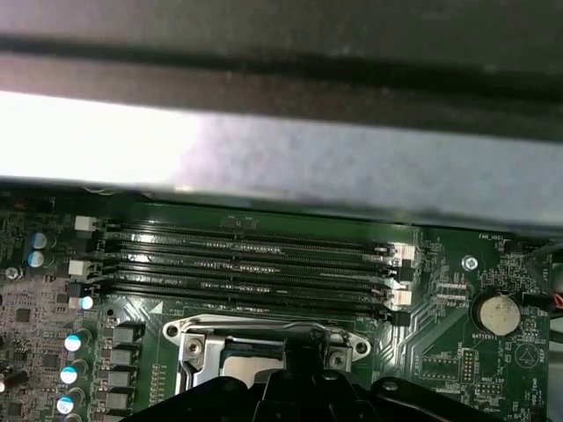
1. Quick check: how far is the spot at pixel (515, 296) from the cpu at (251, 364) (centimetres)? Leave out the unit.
13.9
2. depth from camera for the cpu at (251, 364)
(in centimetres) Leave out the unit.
16.6
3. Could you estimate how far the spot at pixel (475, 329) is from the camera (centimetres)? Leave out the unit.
17.6
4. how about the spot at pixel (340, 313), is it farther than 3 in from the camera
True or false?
True.
